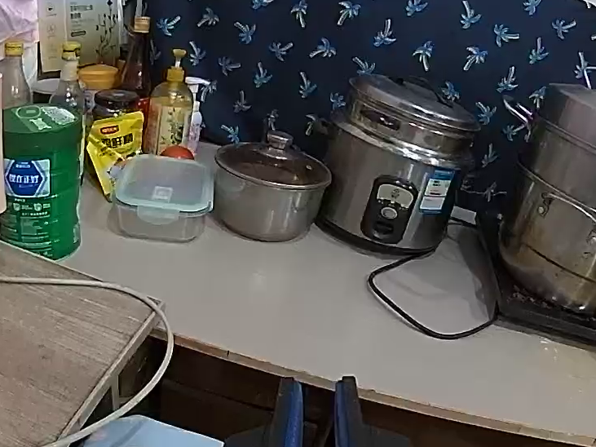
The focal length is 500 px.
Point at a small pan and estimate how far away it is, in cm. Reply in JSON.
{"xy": [268, 187], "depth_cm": 74.2}
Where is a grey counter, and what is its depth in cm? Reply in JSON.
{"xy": [317, 319], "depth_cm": 64.8}
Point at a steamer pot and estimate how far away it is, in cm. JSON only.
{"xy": [595, 196], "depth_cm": 63.8}
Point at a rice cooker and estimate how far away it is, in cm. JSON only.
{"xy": [390, 171], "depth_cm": 75.9}
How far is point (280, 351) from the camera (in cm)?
57.5
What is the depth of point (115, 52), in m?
0.936
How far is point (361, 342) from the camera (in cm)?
62.8
